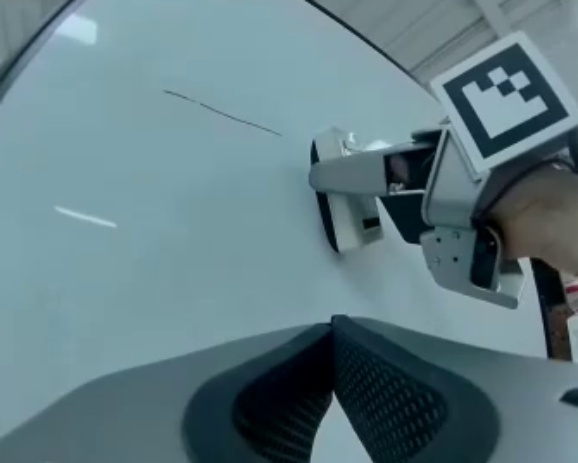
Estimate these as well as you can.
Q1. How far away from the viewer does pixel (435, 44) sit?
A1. I'd say 110.8 centimeters.

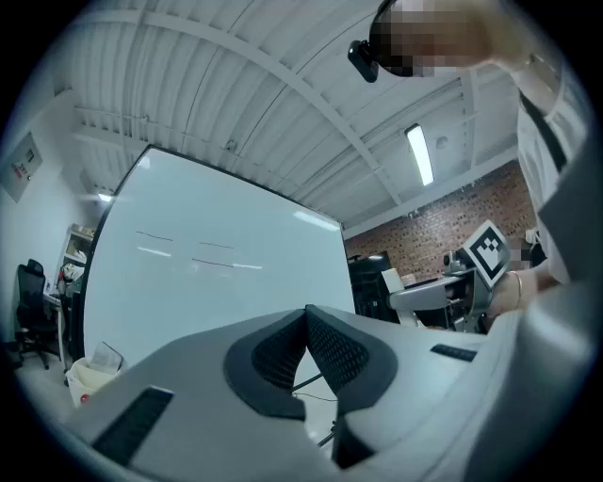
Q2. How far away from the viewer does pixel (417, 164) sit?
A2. I'd say 114.3 centimeters.

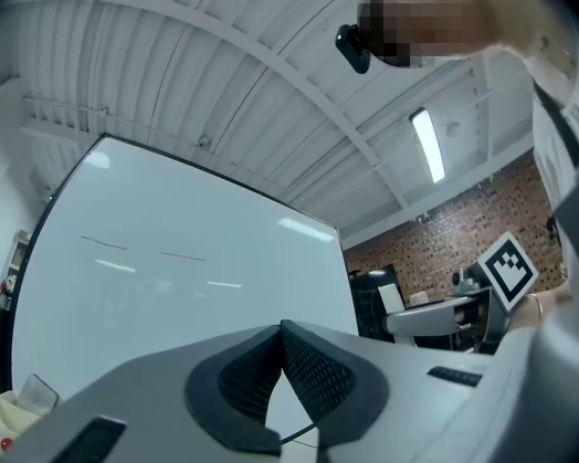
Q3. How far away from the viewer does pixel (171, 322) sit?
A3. I'd say 23.1 centimeters.

